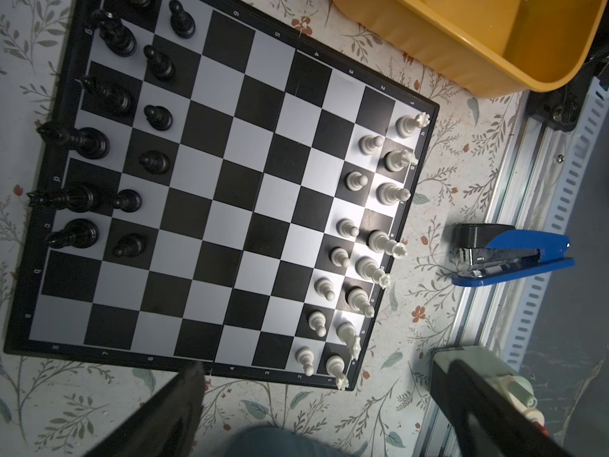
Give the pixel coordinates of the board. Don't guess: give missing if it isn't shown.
column 70, row 300
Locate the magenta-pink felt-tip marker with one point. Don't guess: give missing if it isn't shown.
missing
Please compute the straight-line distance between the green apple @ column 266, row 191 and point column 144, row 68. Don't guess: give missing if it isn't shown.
missing
